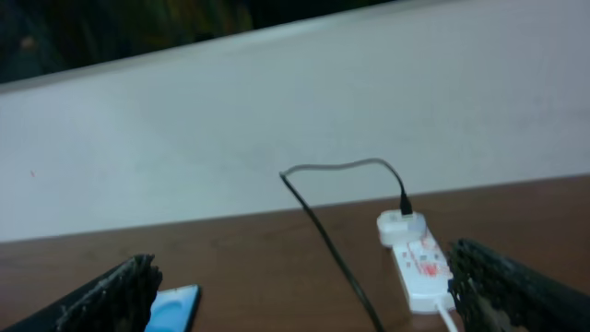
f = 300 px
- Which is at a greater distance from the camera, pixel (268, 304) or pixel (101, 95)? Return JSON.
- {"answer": "pixel (101, 95)"}
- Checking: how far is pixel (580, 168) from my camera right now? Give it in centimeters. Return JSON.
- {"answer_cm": 59.2}
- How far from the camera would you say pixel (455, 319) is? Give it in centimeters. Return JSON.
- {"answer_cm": 33.5}
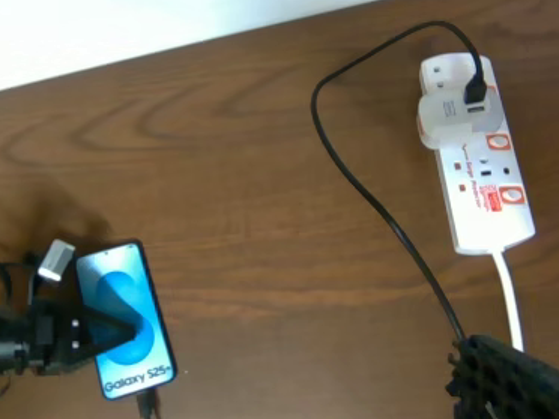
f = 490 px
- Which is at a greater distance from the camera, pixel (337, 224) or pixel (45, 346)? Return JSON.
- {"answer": "pixel (337, 224)"}
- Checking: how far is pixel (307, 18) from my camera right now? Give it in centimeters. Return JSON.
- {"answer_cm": 60.8}
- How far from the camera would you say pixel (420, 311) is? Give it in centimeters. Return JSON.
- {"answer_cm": 48.2}
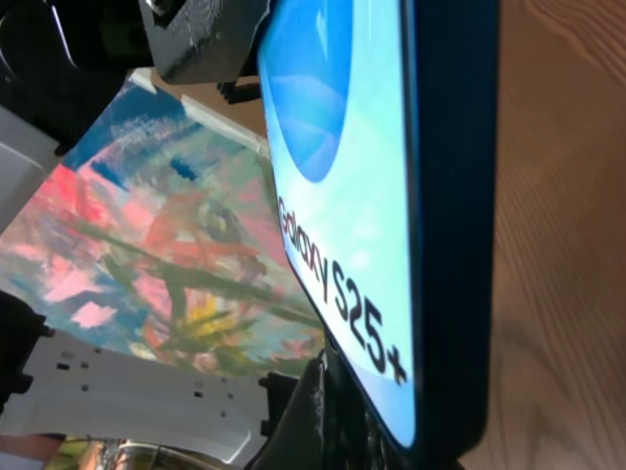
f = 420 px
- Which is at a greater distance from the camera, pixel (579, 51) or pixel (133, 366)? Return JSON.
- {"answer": "pixel (579, 51)"}
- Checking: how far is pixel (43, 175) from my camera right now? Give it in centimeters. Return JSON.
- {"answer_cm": 21.2}
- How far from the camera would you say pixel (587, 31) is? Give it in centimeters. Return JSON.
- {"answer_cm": 46.1}
